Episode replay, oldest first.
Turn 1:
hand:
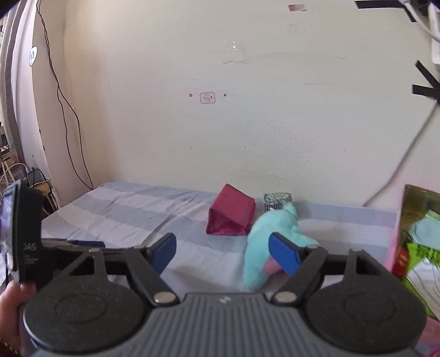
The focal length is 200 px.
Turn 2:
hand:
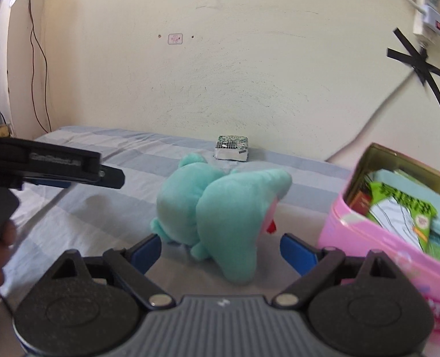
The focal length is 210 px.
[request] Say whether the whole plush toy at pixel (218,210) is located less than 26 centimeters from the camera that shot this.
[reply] yes
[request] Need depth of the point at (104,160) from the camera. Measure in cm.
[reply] 31.8 centimeters
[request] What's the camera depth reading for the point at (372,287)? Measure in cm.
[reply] 5.1 centimeters
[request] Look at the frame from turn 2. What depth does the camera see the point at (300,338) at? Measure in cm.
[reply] 3.8 centimeters
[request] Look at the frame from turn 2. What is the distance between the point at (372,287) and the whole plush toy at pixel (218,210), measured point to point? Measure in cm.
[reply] 9.4 centimeters
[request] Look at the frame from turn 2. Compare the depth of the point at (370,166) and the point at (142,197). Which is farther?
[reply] the point at (370,166)
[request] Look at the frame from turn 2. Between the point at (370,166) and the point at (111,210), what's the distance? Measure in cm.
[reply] 41.4 centimeters
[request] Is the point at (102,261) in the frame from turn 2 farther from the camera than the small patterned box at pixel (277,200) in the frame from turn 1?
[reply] no
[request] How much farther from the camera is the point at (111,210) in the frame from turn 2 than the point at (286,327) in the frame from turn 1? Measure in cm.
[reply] 16.5 centimeters
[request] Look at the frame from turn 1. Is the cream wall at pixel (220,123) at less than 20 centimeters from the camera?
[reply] no
